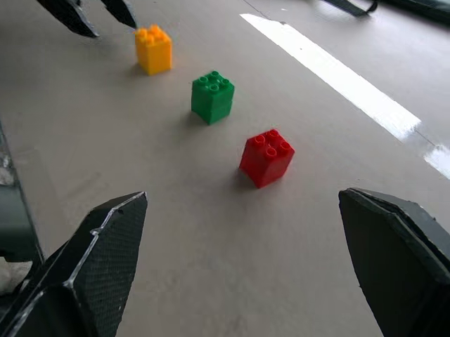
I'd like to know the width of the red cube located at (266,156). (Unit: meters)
Approximately 0.047 meters.

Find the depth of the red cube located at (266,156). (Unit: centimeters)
22.2 centimeters or so.

